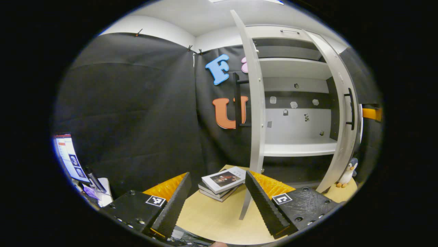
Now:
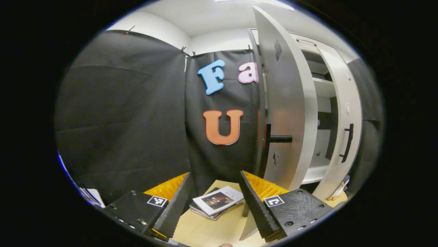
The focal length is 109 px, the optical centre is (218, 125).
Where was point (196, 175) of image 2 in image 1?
[206, 159]
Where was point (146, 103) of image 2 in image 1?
[161, 93]
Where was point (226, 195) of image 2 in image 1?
[233, 174]
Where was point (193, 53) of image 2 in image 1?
[200, 50]
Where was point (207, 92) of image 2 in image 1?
[215, 82]
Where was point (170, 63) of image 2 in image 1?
[180, 60]
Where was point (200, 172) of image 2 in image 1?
[211, 155]
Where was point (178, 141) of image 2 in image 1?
[191, 127]
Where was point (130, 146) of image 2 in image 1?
[146, 129]
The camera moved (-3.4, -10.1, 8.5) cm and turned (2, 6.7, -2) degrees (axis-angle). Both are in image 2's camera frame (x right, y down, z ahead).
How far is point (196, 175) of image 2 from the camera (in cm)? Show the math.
In image 1: (206, 159)
Lens distortion: too large to triangulate
Depth by eye: about 89.4 cm
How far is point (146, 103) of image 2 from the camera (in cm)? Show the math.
In image 1: (161, 93)
Lens distortion: too large to triangulate
Depth by eye: about 55.8 cm
